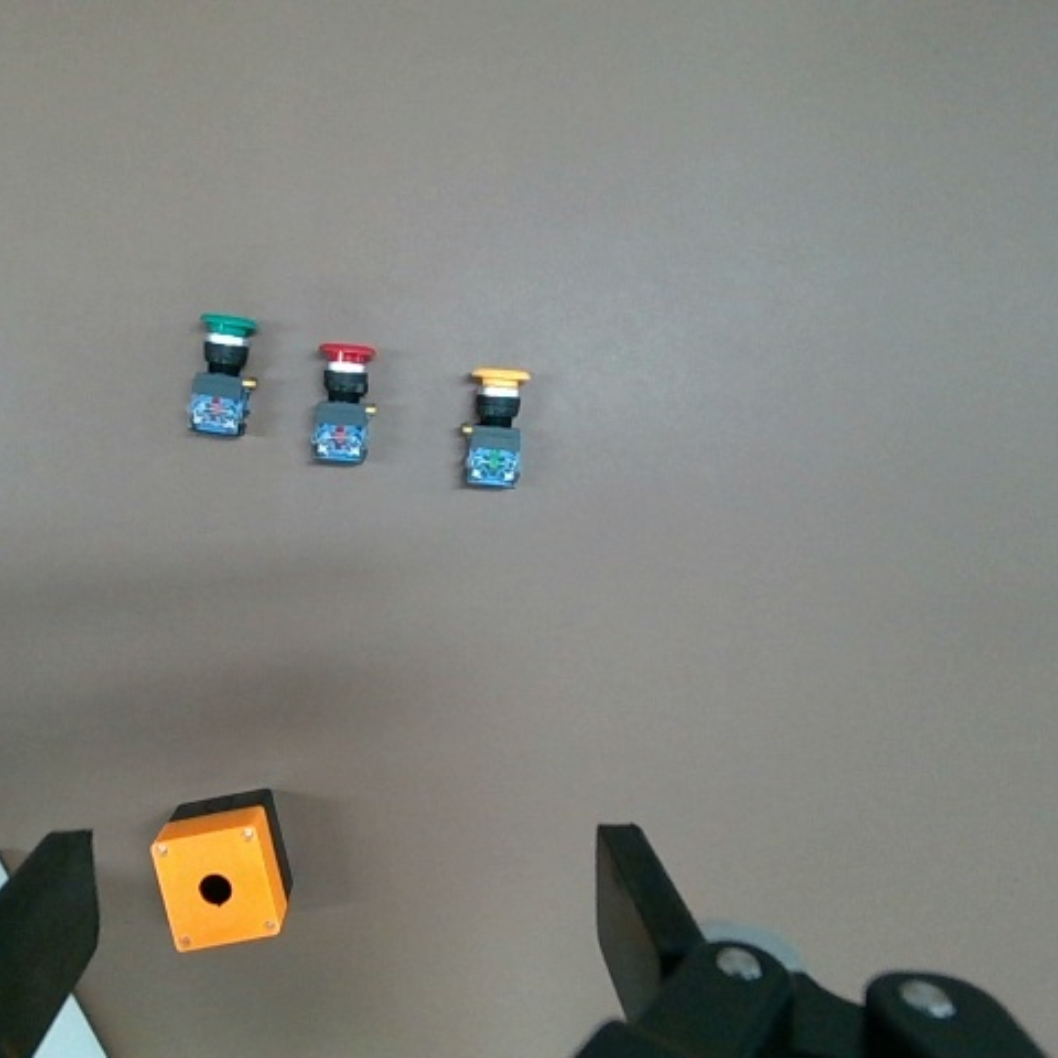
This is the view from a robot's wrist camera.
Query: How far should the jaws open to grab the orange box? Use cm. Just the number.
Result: 8.4
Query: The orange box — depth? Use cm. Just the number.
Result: 56.2
